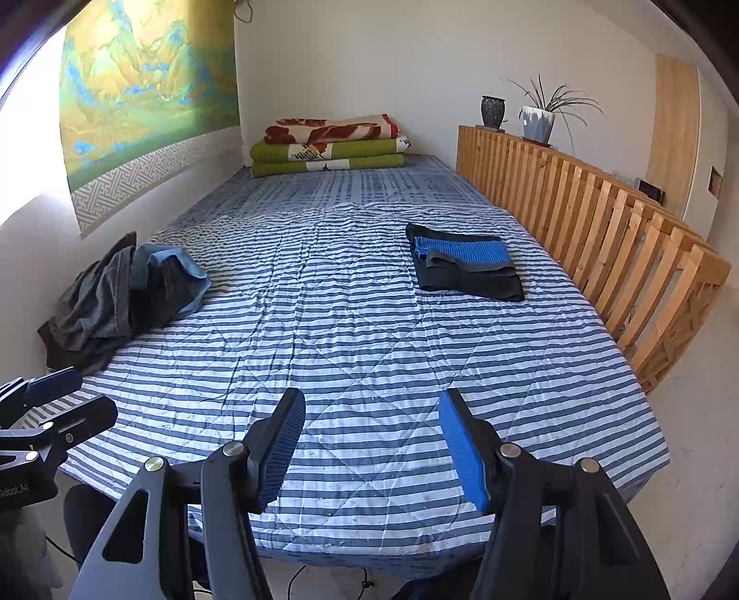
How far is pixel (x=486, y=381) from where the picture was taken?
About 38.7 centimeters

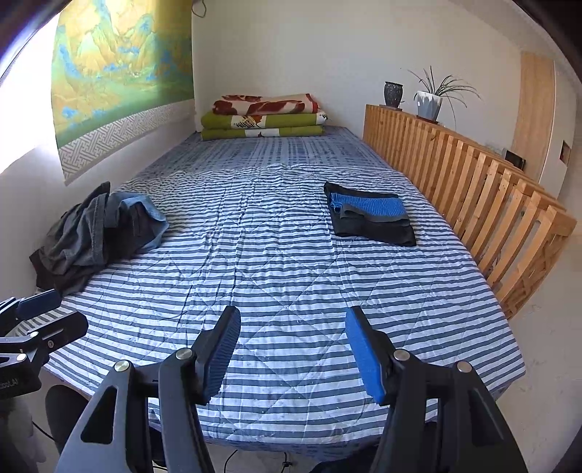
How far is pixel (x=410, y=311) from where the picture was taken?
About 37.7 centimeters

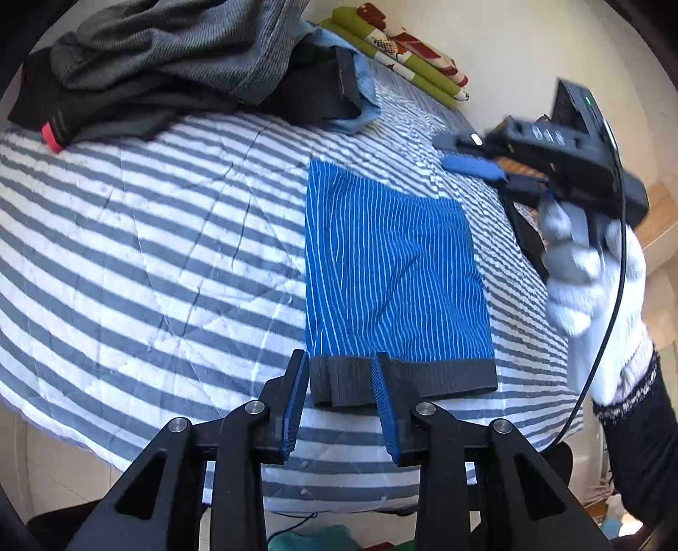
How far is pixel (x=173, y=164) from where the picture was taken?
About 18.3 centimeters

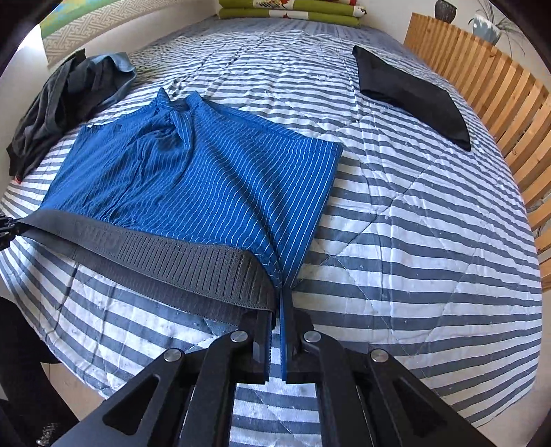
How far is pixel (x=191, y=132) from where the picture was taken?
About 21.6 centimeters

